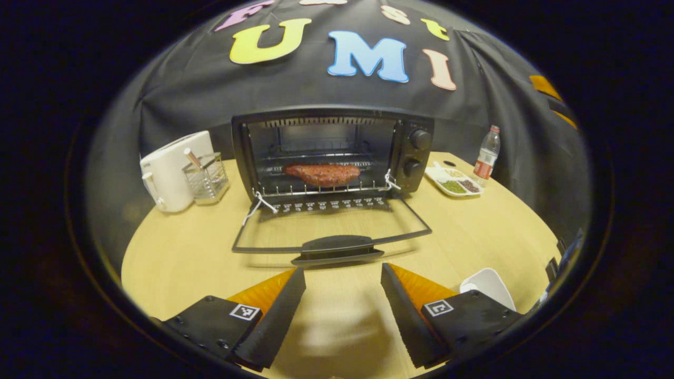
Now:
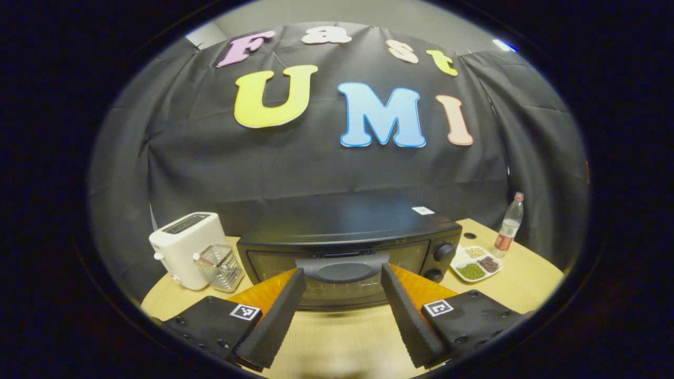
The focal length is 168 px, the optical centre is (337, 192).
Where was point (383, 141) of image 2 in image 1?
[367, 73]
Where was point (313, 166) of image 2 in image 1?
[300, 91]
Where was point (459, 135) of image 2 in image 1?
[443, 81]
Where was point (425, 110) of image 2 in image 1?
[411, 57]
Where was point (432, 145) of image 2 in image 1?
[414, 83]
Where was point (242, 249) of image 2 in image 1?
[237, 124]
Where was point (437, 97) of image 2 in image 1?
[424, 50]
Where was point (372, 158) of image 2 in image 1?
[356, 86]
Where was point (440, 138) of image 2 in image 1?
[423, 79]
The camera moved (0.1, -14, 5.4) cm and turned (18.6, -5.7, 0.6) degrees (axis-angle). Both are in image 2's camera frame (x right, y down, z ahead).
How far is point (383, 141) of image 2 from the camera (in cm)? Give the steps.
In image 1: (367, 73)
Lens distortion: too large to triangulate
Depth by eye ≈ 61.6 cm
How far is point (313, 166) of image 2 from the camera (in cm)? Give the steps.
In image 1: (300, 91)
Lens distortion: too large to triangulate
Depth by eye ≈ 59.9 cm
